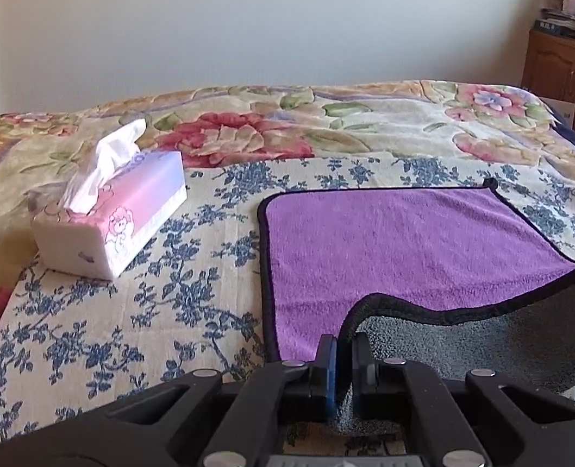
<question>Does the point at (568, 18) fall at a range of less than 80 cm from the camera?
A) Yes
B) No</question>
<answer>B</answer>
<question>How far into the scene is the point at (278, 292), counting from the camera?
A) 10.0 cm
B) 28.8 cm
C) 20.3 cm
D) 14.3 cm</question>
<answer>B</answer>
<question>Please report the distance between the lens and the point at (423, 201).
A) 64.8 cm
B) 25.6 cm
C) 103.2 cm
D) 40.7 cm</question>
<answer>D</answer>
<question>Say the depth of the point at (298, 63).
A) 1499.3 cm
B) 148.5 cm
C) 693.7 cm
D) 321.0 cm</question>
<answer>B</answer>
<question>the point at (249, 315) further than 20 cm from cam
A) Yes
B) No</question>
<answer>A</answer>
